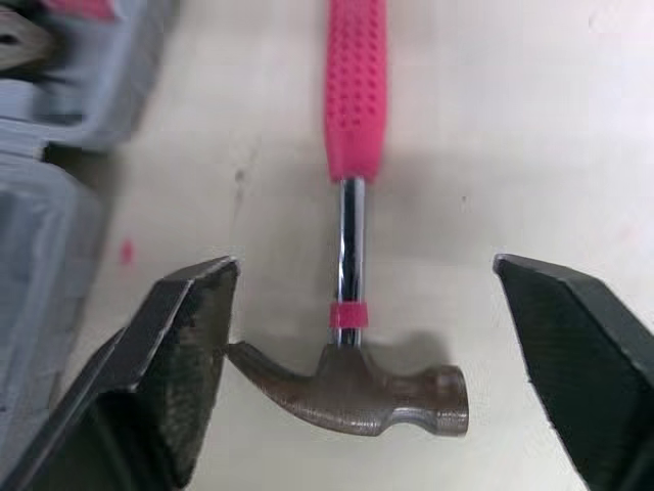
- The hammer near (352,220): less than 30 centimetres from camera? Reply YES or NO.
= YES.
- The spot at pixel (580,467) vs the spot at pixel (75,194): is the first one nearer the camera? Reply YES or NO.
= YES.
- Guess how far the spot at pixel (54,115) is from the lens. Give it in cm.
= 13.9
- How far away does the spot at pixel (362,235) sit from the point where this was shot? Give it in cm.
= 13.3
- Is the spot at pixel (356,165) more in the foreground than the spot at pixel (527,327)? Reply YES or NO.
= NO.
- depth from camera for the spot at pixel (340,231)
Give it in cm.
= 13.4
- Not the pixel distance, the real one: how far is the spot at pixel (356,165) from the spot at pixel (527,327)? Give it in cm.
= 7.4
